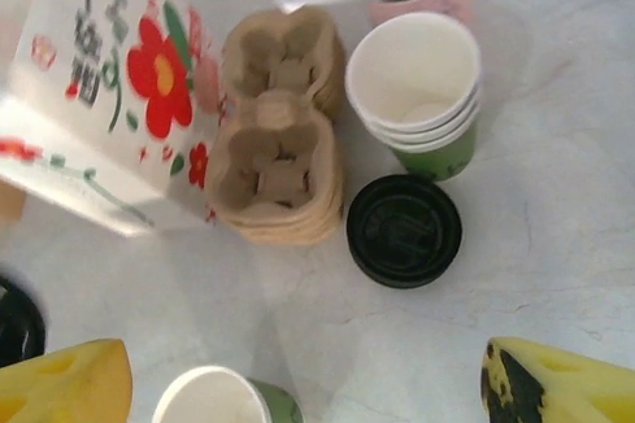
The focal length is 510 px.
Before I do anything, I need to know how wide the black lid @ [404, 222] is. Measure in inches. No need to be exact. ~4 inches
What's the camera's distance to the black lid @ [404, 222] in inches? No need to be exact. ~17 inches
